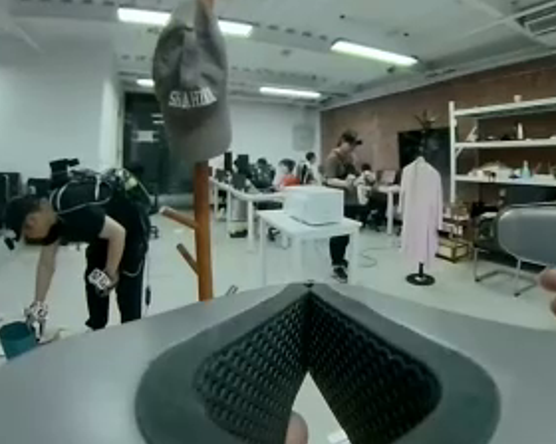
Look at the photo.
### Is the cap @ x=191, y=82 farther from the camera than the stand @ x=203, y=228, or is it the other way around?
stand

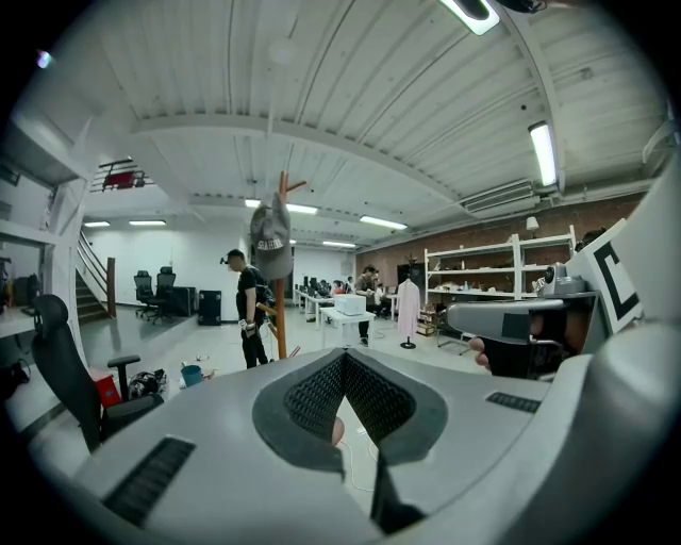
### Is the surface at x=270, y=149 farther from the camera than the surface at x=465, y=359, or is it the other way around?
surface at x=465, y=359

